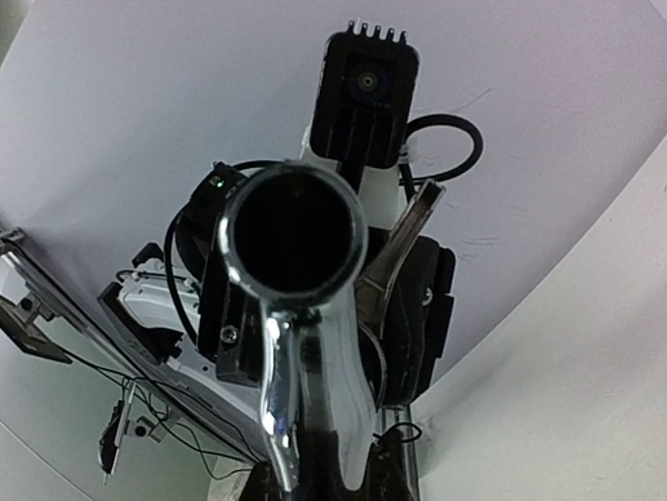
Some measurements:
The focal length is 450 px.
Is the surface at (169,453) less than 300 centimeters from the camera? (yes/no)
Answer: Yes
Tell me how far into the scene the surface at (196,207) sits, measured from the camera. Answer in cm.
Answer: Around 24.7 centimeters
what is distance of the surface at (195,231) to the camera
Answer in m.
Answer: Around 0.250 meters
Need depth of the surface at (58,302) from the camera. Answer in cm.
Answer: Around 72.1 centimeters
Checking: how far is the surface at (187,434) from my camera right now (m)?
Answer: Around 0.829 meters
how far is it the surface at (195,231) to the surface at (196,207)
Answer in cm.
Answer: Around 1.4 centimeters
